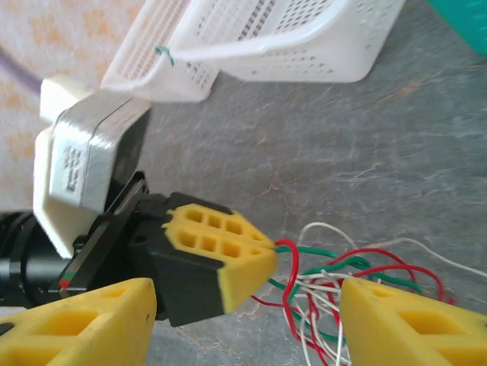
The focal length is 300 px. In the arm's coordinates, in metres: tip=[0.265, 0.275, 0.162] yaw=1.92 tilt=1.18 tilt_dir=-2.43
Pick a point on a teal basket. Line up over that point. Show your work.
Teal basket: at (466, 15)
Going straight down, the gripper lands at: (399, 333)
Error right in the image ~ 0.104 m
Error up in the image ~ 0.159 m
Image right, in the arm's axes = (cos(yaw), sin(yaw)) = (cos(1.92), sin(1.92)) = (-0.342, 0.940)
Image up, in the arm's axes = (-sin(yaw), cos(yaw)) = (-0.940, -0.342)
Move = error right * image right + error up * image up = 0.104 * (-0.342, 0.940) + 0.159 * (-0.940, -0.342) = (-0.185, 0.043) m
Target = tip + move = (0.265, 0.275) + (-0.185, 0.043) = (0.080, 0.318) m
Length of the move = sqrt((-0.185)**2 + 0.043**2) = 0.190 m
Lined up before the move (within 0.02 m)? 0.190 >= 0.02, so no
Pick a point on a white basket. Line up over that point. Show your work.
White basket: at (168, 87)
Going straight down, the gripper lands at: (399, 333)
Error right in the image ~ -0.204 m
Error up in the image ~ 0.325 m
Image right, in the arm's axes = (cos(yaw), sin(yaw)) = (cos(1.92), sin(1.92)) = (-0.342, 0.940)
Image up, in the arm's axes = (-sin(yaw), cos(yaw)) = (-0.940, -0.342)
Move = error right * image right + error up * image up = -0.204 * (-0.342, 0.940) + 0.325 * (-0.940, -0.342) = (-0.236, -0.303) m
Target = tip + move = (0.265, 0.275) + (-0.236, -0.303) = (0.029, -0.028) m
Length of the move = sqrt((-0.236)**2 + (-0.303)**2) = 0.384 m
Lined up before the move (within 0.02 m)? 0.384 >= 0.02, so no
